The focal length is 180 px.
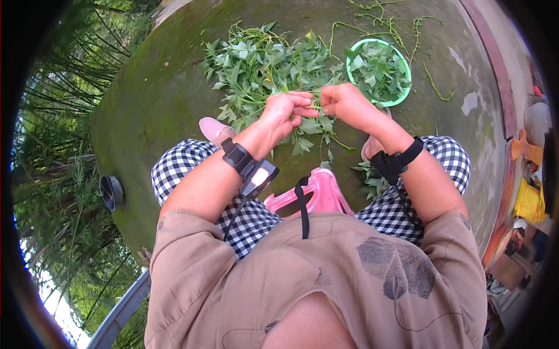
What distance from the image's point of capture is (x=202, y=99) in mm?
724

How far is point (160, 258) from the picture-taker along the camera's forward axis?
17.5 cm

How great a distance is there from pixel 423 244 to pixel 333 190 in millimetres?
435

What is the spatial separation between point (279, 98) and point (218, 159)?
162 millimetres

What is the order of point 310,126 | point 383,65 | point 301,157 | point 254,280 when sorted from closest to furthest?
1. point 254,280
2. point 310,126
3. point 383,65
4. point 301,157

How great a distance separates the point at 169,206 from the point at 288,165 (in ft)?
1.90

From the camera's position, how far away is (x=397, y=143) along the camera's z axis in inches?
9.65

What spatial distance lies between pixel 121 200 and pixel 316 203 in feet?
5.28

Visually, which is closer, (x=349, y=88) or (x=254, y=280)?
(x=254, y=280)

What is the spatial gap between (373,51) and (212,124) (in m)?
0.74

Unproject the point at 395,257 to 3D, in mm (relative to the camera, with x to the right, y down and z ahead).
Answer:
(146, 109, 191)

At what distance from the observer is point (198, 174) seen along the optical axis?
0.853ft

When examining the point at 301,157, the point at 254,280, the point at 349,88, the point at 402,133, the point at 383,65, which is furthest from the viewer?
the point at 301,157

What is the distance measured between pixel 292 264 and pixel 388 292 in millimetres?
126

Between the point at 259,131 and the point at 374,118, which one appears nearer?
the point at 374,118

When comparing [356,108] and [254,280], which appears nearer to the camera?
[254,280]

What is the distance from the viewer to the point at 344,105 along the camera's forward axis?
0.899 feet

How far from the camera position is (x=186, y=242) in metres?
0.20

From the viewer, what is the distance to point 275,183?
80.7cm

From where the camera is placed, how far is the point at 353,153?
0.74 meters

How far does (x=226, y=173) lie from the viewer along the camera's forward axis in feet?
0.90

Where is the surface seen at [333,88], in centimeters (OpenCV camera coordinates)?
(8.4, -15.8, 28.8)

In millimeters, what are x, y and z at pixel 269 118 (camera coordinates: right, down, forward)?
(-30, -101, 304)
